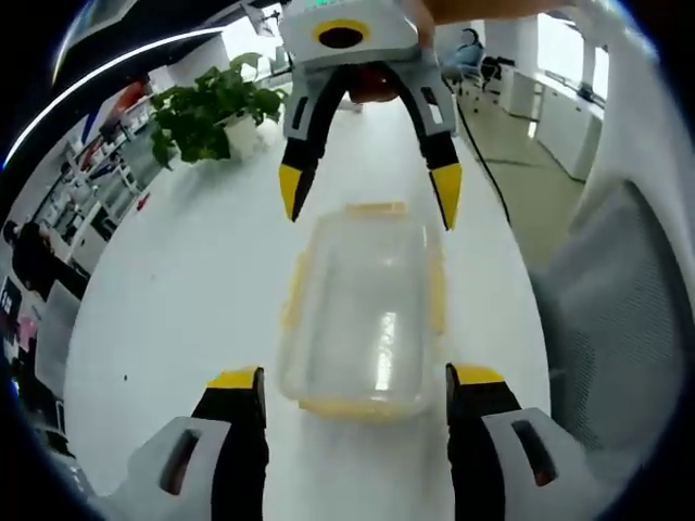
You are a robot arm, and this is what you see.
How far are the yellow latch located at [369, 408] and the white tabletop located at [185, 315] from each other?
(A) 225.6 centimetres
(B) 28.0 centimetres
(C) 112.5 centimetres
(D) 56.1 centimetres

B

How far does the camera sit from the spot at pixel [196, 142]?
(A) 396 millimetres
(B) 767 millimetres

A

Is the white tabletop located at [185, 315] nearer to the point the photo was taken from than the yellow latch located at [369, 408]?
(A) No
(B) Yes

A

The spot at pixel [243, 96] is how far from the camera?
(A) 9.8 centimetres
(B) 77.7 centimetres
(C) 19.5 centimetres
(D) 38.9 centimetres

D

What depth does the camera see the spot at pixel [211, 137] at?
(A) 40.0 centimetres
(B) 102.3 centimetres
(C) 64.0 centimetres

A

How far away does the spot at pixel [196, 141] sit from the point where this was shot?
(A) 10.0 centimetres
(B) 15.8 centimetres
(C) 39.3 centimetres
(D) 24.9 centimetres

C

